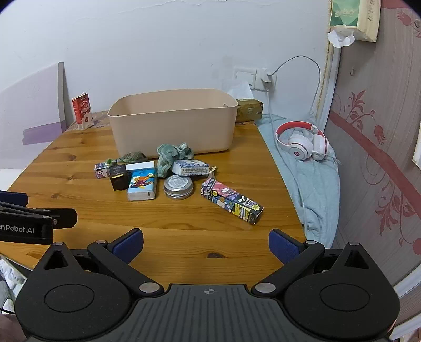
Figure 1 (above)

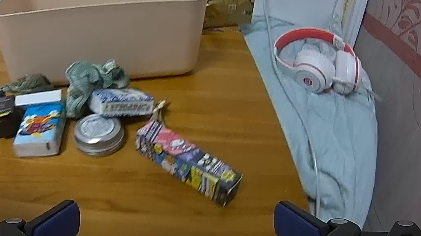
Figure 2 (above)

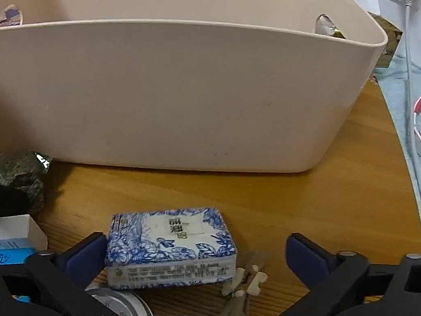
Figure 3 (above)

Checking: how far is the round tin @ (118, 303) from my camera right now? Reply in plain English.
It's 12.6 cm away.
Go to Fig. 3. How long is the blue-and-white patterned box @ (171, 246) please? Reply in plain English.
close to 5.7 cm
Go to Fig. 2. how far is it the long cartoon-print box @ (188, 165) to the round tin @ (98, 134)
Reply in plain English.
Somewhere around 9.6 cm.
